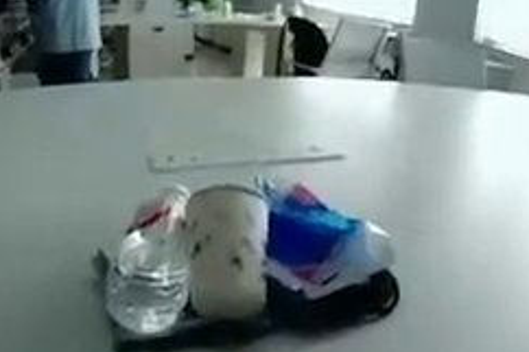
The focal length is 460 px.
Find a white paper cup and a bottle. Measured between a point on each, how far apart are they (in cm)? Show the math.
White paper cup: at (226, 217), depth ≈ 33.0 cm
Bottle: at (149, 278), depth ≈ 32.9 cm
Gap across the image ≈ 7.1 cm
Depth gap = 33.0 - 32.9 = 0.1 cm
Total distance = √(gap across the image² + depth gap²) = √(7.1² + 0.1²) = 7.1 cm
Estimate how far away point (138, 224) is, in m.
0.370
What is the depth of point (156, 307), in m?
0.317
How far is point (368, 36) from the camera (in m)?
2.516
